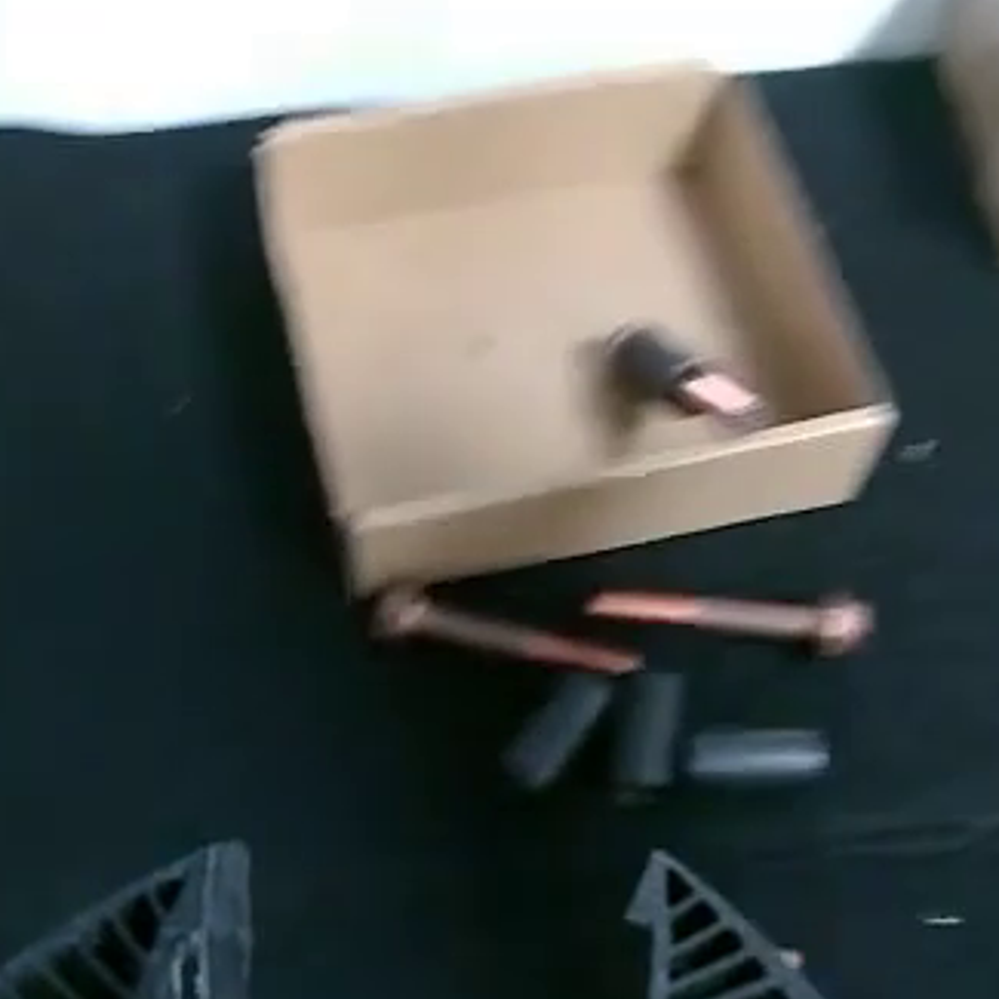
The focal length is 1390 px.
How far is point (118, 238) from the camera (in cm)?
47.1
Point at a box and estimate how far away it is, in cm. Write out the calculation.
Position in the image: (567, 290)
Edges: (295, 367), (832, 261)
Apparent size = sqrt((832 - 295)^2 + (367 - 261)^2) = 547 px
Physical size ≈ 16.1 cm
Distance from the camera = focal length * physical size / apparent size = 1390 * 16.1 / 547 = 40.9 cm
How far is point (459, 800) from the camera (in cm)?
38.3
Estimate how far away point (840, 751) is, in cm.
38.7
